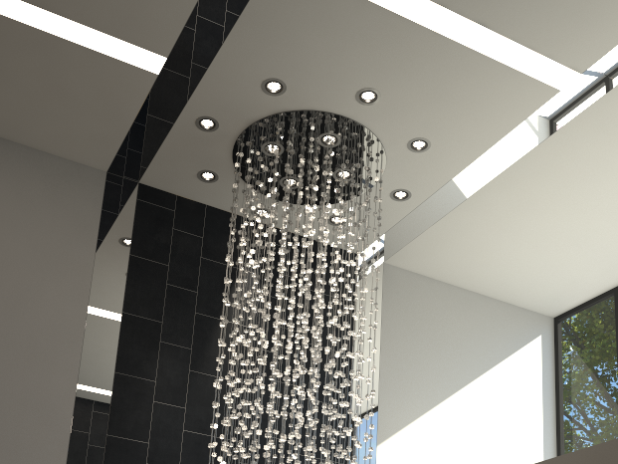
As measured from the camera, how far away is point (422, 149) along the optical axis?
7.53 m

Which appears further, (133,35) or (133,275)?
(133,275)

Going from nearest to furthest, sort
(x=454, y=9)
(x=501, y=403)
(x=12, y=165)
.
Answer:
(x=454, y=9) → (x=12, y=165) → (x=501, y=403)

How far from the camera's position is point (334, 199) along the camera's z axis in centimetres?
818

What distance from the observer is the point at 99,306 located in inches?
290

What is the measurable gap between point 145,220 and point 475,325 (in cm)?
371

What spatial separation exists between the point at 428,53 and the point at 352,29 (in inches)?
22.7

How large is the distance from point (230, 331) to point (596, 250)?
12.0 ft

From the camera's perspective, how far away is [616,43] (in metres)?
6.46

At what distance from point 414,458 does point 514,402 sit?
153 centimetres

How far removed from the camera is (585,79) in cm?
676

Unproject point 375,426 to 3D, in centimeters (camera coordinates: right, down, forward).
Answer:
(66, 184, 819)

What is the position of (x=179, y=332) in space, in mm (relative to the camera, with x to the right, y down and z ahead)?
(-1144, 861, 7625)

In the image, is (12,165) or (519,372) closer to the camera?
(12,165)

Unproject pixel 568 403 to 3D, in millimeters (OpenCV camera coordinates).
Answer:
(2833, 1833, 9322)

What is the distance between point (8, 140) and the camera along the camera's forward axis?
7658mm

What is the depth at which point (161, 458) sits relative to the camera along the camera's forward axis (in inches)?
276

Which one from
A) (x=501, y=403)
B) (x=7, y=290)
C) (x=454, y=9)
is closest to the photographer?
(x=454, y=9)

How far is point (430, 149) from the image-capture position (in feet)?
24.7

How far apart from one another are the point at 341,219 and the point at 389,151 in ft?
3.04

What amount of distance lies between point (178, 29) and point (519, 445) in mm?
5367

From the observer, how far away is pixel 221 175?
7.96m

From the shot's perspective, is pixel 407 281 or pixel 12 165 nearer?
pixel 12 165
